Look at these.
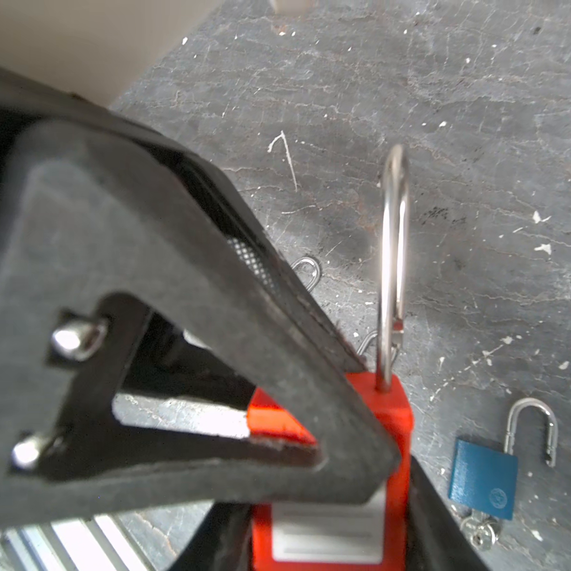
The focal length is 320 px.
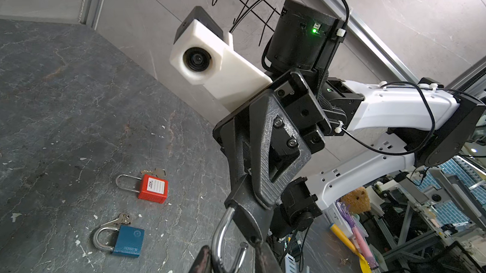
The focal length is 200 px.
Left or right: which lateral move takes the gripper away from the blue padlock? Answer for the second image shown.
right
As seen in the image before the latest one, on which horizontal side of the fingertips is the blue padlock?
right
